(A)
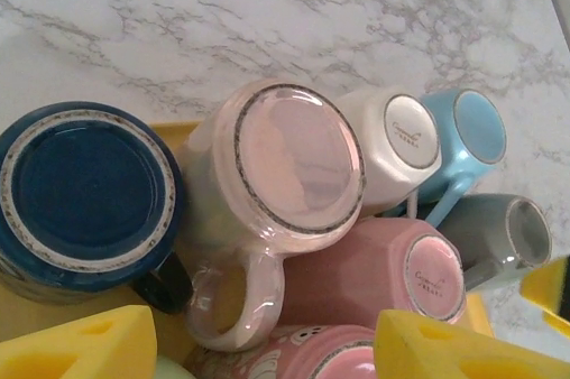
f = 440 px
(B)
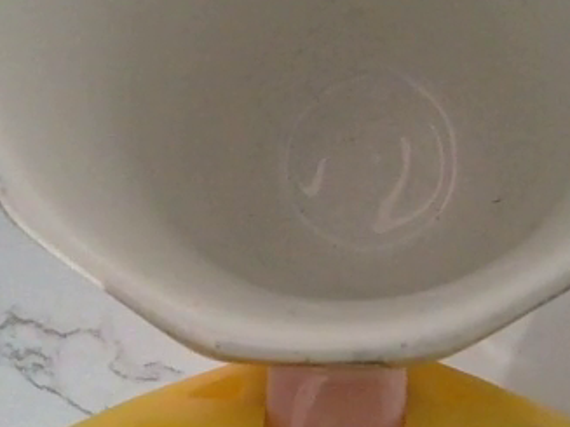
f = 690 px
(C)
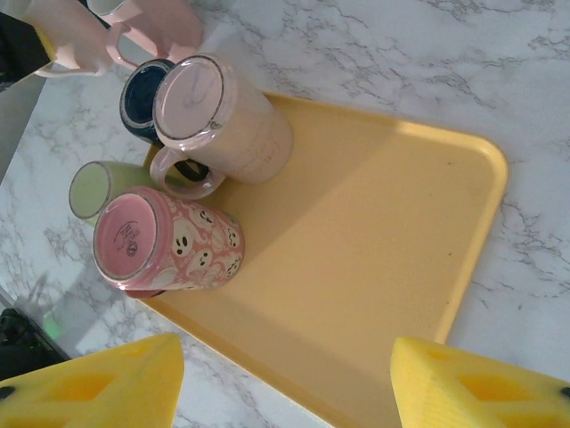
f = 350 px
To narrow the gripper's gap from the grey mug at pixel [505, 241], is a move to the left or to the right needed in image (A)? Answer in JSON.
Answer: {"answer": "right"}
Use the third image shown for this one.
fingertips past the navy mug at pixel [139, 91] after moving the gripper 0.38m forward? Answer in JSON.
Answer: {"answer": true}
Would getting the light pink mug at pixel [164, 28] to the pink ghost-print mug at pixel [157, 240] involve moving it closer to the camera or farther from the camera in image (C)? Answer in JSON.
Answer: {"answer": "closer"}
